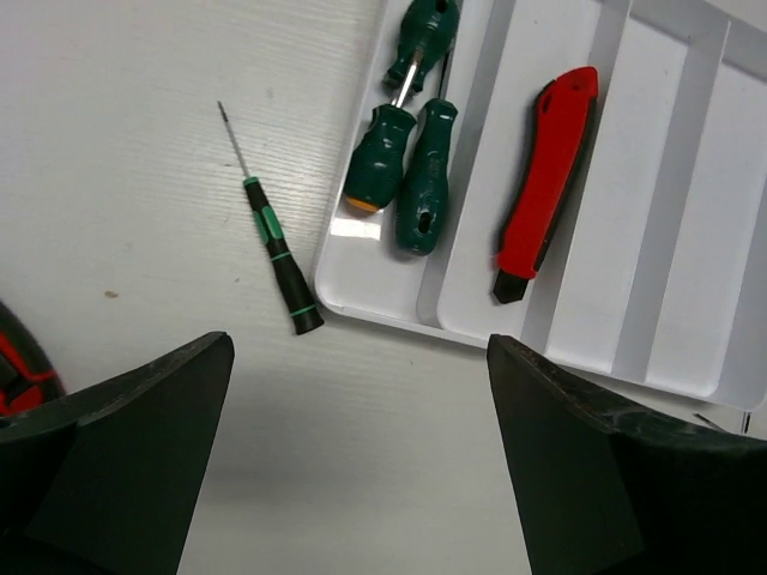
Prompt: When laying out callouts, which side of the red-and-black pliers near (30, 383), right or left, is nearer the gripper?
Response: right

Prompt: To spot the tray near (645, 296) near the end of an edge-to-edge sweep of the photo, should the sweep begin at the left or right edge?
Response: left

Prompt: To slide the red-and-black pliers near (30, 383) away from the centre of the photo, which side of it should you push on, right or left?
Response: right

